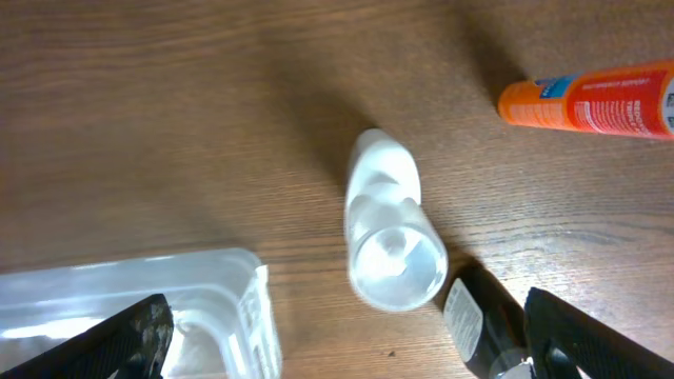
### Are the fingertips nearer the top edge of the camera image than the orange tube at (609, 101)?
Nope.

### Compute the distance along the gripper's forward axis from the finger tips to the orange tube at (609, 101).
The orange tube at (609, 101) is 0.063 m ahead.

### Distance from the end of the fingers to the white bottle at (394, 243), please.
I'd put it at 0.029 m.

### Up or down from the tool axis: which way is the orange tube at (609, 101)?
Go up.

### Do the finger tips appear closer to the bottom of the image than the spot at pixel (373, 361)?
Nope.

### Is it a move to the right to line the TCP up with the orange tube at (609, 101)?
yep

